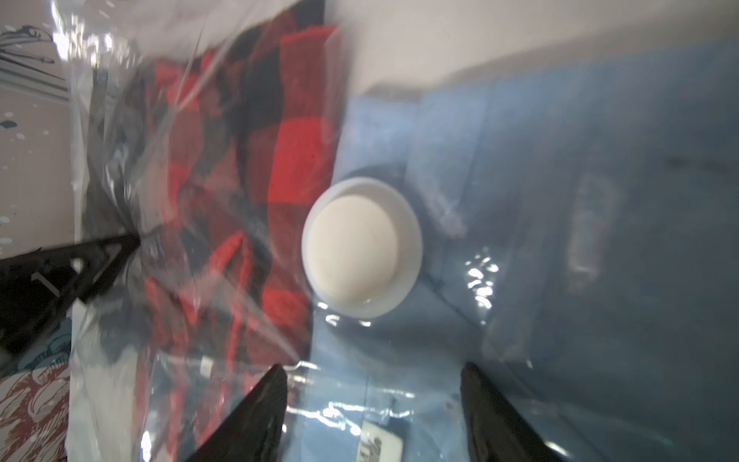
**How much greater is the camera distance to point (x=326, y=102) than to point (x=466, y=46)?**
Around 1.2 inches.

**From the viewpoint of this shot, is point (x=403, y=154) under 10 inches away? Reply YES or NO.**
YES.

**point (x=673, y=343) further from lens than point (x=297, y=136)
Reply YES or NO.**
NO.

**Say whether point (x=409, y=103) is located less than 2.2 inches from the camera that shot this. Reply YES or NO.**
NO.

**Kindly provide the distance between point (x=297, y=136) and point (x=111, y=440).**
Around 18.5 inches.

**How far into the scene is point (x=111, y=440), counting from the camera?**
Around 13.3 inches.

**What distance separates point (x=326, y=102) from point (x=409, y=103)?**
Around 1.7 inches.

